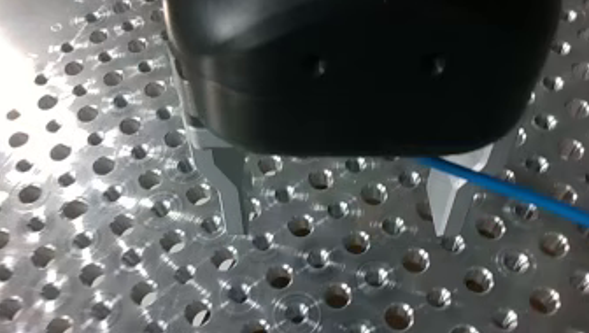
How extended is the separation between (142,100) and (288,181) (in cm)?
7.4

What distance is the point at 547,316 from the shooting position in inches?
6.31

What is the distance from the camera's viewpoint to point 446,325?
16.1 cm

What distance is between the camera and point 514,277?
168 mm

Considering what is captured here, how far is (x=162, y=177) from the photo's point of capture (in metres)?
0.20

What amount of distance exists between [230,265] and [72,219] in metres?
0.06

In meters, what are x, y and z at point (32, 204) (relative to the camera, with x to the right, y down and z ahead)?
(-0.097, 0.014, 0.199)

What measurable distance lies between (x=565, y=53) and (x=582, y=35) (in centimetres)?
1.3

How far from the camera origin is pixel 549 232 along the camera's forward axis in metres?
0.17

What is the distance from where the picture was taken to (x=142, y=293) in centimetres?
17.6

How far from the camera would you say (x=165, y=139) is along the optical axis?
0.21m

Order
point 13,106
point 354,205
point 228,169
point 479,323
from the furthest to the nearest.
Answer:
point 13,106, point 354,205, point 479,323, point 228,169

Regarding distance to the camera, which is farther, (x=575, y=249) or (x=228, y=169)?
(x=575, y=249)

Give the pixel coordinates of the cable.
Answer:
[558, 212]

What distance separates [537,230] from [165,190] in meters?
0.13

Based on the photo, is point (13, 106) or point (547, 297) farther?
point (13, 106)

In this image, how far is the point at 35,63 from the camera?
240mm

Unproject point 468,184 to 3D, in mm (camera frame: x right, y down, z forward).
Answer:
(46, 5, 140)
